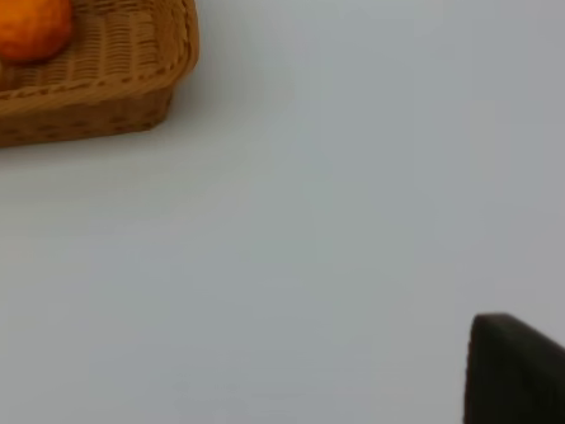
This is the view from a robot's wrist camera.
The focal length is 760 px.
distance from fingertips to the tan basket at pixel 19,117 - 40.8 cm
